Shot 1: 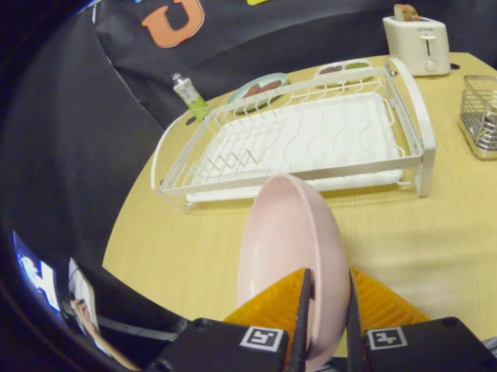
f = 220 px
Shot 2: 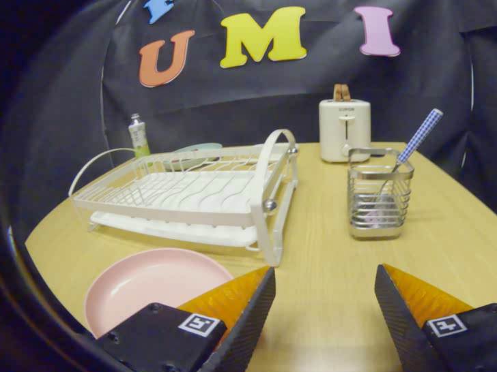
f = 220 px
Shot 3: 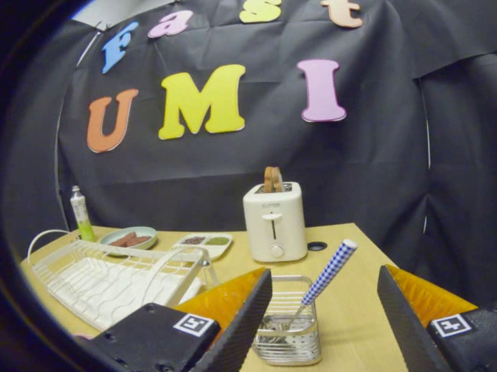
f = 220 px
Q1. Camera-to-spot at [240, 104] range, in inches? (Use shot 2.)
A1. 31.4 in

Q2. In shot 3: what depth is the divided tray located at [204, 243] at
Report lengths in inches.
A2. 23.8 in

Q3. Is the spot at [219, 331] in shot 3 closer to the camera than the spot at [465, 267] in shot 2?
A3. yes

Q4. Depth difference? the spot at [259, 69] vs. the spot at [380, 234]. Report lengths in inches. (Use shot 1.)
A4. 20.9 in

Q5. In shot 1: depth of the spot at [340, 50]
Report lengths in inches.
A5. 22.5 in

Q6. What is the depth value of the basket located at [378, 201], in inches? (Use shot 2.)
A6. 8.6 in

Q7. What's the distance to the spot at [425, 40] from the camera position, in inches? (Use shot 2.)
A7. 17.9 in

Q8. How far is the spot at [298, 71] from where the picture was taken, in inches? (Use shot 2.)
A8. 27.2 in

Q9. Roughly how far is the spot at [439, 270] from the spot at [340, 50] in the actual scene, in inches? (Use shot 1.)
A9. 30.8 in

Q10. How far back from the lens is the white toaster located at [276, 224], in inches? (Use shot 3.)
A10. 16.6 in

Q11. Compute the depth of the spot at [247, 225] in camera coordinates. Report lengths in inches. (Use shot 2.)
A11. 8.0 in

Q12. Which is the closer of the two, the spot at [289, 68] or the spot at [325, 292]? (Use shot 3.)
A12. the spot at [325, 292]

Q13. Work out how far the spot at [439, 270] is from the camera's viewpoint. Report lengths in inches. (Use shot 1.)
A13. 5.5 in

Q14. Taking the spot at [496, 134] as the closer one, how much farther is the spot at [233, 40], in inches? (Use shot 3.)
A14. 18.0 in

